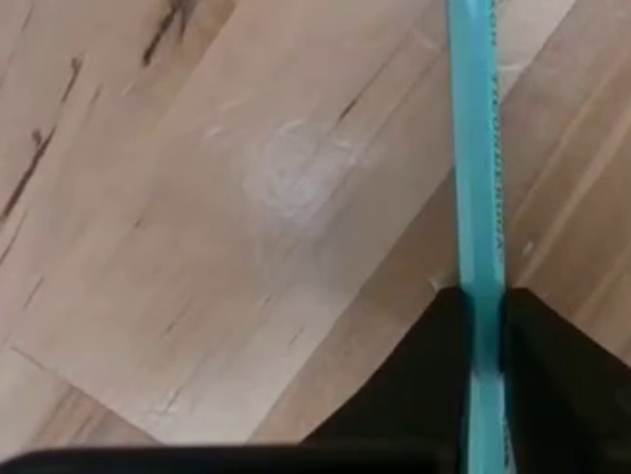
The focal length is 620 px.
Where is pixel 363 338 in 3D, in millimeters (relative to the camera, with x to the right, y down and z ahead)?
(9, 18, 112)

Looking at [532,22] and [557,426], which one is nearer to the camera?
[557,426]

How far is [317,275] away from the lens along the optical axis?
0.363 ft

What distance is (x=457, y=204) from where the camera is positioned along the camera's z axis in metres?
0.104

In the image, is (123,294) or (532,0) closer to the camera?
(532,0)

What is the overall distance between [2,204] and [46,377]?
1.25 inches

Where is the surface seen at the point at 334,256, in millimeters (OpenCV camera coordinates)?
(4, 3, 110)

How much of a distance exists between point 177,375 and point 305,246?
3.4 cm

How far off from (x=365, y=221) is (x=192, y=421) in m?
0.049

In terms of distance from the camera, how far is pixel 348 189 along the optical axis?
10.7 centimetres

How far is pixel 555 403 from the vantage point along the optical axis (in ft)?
0.220

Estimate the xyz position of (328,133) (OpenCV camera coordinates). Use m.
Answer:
(0.003, -0.017, 0.105)

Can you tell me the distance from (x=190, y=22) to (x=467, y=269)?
6.1 cm

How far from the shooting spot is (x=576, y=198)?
101 millimetres

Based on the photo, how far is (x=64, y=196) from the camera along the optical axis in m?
0.115

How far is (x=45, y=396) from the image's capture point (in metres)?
0.124

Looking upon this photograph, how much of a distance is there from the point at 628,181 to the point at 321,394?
6.6 centimetres

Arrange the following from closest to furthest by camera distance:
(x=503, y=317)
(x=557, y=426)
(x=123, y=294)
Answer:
(x=557, y=426), (x=503, y=317), (x=123, y=294)

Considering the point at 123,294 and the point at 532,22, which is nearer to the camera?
the point at 532,22

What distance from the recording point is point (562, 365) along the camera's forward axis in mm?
72

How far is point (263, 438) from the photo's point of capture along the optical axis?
4.69 inches

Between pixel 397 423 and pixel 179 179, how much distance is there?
0.210 feet

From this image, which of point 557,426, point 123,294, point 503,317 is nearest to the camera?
point 557,426
